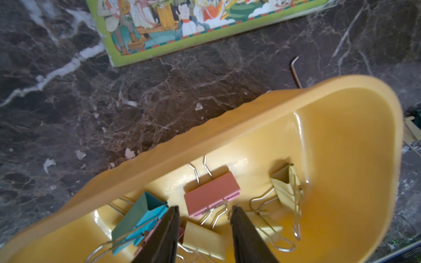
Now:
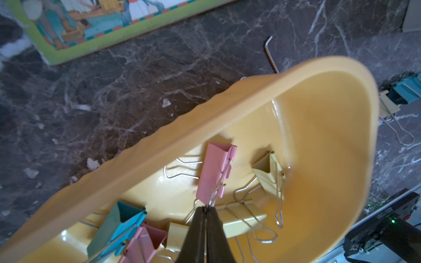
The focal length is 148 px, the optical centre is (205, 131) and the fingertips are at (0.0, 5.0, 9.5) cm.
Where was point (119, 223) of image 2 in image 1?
[146, 211]
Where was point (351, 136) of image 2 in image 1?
[374, 150]
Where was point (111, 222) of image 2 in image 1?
[137, 211]
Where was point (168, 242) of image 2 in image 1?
[185, 240]
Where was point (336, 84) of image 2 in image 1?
[360, 100]
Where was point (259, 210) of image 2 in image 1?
[275, 222]
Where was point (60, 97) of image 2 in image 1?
[115, 93]
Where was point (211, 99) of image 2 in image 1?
[239, 107]
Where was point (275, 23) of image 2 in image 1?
[301, 46]
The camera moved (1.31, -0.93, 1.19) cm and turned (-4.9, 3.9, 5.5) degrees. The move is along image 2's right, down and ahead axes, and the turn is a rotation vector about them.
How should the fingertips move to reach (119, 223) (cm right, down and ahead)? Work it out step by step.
In image 1: (146, 211)
Lens distortion: small
With the camera's turn undone = (146, 211) rotated by (4.9, -3.9, -5.5) degrees = (144, 203)
Disparity in x = 144 - 119 = 25 px
Pixels from centre = 144 - 205 = -61 px
Depth = (focal length * move right - pixels from centre * move ahead) / disparity = (148 * 1.31 - (-61) * 1.19) / 25 = (193.88 - (-72.59)) / 25 = 266.47 / 25 = 10.7 cm
Right of the camera ≈ -6.2 cm
Down from the camera ≈ 6.3 cm
Offset = (right, down, depth) - fingertips = (-6.2, 6.3, 10.7) - (0.0, 5.0, 9.5) = (-6.2, 1.3, 1.2) cm
Between the fingers? no
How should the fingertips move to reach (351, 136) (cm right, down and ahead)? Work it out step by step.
In image 1: (374, 150)
Lens distortion: small, but non-square pixels can throw off triangulation
Depth ≈ 9.6 cm
Right of the camera = (x - centre x) * depth / focal length = (351 - 205) * 9.6 / 148 = 9.5 cm
Down from the camera = (y - centre y) * depth / focal length = (136 - 131) * 9.6 / 148 = 0.3 cm
Offset = (right, down, depth) - fingertips = (9.5, 0.3, 9.6) - (0.0, 5.0, 9.5) = (9.5, -4.7, 0.1) cm
Between the fingers? no
